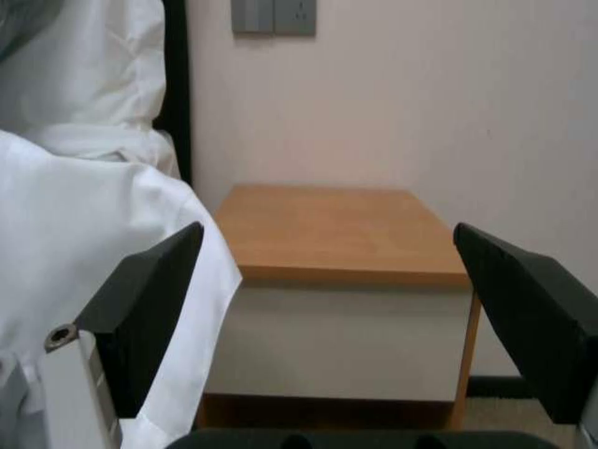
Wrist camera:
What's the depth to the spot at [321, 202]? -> The spot at [321, 202] appears at a camera distance of 58.4 centimeters.
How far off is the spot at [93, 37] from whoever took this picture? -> Looking through the camera, the spot at [93, 37] is about 43.2 centimeters away.
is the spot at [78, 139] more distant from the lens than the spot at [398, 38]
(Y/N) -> N.
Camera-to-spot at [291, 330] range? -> The estimated depth of the spot at [291, 330] from the camera is 40.0 centimeters.
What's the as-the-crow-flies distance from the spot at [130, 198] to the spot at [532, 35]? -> The spot at [130, 198] and the spot at [532, 35] sit about 79.3 centimeters from each other.
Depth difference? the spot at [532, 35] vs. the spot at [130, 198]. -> Depth-wise, the spot at [532, 35] exceeds the spot at [130, 198] by 48.4 centimeters.
